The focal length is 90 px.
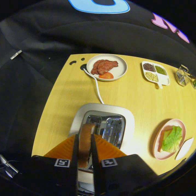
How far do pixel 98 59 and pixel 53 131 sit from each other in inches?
18.58

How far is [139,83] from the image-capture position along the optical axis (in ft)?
1.24

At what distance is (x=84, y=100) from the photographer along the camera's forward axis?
0.36 metres

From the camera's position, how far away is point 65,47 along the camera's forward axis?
50.5 cm

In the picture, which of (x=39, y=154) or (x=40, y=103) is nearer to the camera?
(x=39, y=154)

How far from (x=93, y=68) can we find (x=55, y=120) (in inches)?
13.22

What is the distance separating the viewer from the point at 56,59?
2.005 ft

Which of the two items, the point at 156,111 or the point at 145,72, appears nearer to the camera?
the point at 156,111

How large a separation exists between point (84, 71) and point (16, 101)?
509 millimetres

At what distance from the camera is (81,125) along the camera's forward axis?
159 mm

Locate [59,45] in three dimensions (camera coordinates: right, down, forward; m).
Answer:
(-0.248, -0.431, 0.479)

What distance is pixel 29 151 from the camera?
1.456ft

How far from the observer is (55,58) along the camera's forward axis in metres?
0.59

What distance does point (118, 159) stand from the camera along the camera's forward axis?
64 mm

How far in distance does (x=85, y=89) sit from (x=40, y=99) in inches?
18.93

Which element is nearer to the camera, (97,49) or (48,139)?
(48,139)

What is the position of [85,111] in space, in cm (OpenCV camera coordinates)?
(-2.3, 3.1, 17.0)

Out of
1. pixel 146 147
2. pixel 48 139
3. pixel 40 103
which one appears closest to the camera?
pixel 146 147

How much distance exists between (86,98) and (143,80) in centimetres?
28.5

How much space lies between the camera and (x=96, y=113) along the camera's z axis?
0.529 feet

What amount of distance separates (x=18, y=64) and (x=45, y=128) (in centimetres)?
53.8

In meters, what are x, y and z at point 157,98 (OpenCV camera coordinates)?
(0.266, 0.000, 0.335)

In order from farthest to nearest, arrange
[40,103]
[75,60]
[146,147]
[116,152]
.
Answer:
[40,103], [75,60], [146,147], [116,152]
